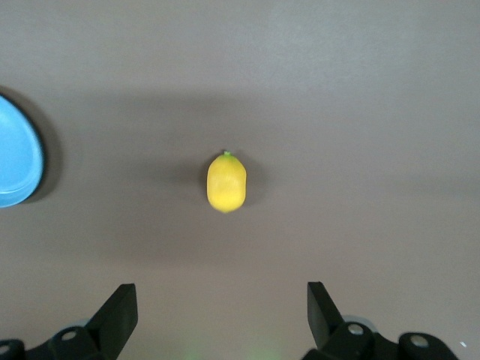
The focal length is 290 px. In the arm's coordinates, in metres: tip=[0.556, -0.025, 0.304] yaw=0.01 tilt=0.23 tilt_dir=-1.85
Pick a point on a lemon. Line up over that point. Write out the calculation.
Lemon: at (227, 172)
Where the gripper would land: (246, 154)
Gap right in the image ≈ -0.024 m
Gap up in the image ≈ -0.015 m
Image right, in the arm's axes = (cos(yaw), sin(yaw)) = (cos(0.01), sin(0.01)) = (1.000, 0.010)
Image up, in the arm's axes = (-sin(yaw), cos(yaw)) = (-0.010, 1.000)
Move = gap right × image right + gap up × image up = -0.024 × (1.000, 0.010) + (-0.015) × (-0.010, 1.000) = (-0.024, -0.015) m
Target = tip + move = (0.556, -0.025) + (-0.024, -0.015) = (0.532, -0.040) m
Distance to move = √((-0.024)² + (-0.015)²) = 0.028 m
Lined up to begin with (within 0.02 m)? 0.028 ≥ 0.02, so no
